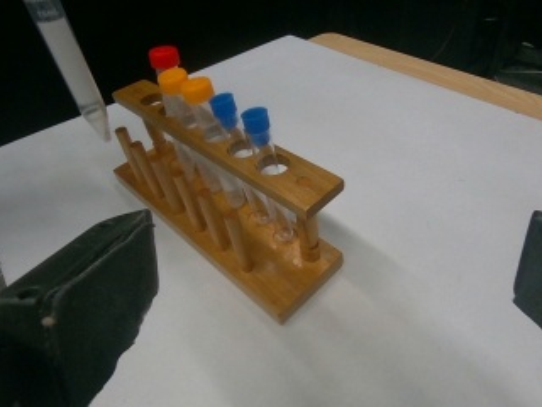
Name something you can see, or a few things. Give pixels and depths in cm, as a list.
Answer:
- red-capped tube [163,58]: 27.5 cm

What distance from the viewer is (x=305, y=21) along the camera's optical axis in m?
1.439

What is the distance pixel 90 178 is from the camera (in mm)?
397

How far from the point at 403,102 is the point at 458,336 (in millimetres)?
302

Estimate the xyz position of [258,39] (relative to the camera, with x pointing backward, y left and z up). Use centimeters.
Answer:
(-132.0, 4.3, 58.5)

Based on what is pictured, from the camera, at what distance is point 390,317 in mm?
243

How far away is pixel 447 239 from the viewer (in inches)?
11.16

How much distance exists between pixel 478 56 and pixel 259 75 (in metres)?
1.386

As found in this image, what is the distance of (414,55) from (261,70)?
3.976 ft

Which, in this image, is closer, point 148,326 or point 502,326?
point 502,326

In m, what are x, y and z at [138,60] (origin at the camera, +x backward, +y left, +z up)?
(-1.058, 0.370, 0.402)

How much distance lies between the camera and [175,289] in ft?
0.929

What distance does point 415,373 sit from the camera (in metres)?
0.215

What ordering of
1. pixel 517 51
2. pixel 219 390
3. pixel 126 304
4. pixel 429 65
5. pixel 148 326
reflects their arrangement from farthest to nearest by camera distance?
pixel 517 51 → pixel 429 65 → pixel 148 326 → pixel 219 390 → pixel 126 304

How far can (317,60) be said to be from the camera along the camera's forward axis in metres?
0.555

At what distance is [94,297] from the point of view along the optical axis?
66mm

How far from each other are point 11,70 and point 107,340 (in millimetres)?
1091

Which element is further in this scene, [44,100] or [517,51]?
[517,51]
